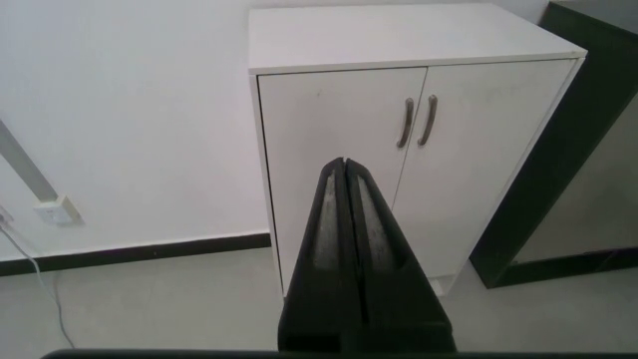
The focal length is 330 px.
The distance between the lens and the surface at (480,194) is 69.3 cm.
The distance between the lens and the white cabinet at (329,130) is 50.4 cm.
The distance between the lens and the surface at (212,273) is 105.5 cm.
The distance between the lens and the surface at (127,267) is 106.1 cm.
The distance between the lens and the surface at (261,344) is 89.4 cm.
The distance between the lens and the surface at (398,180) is 62.0 cm.
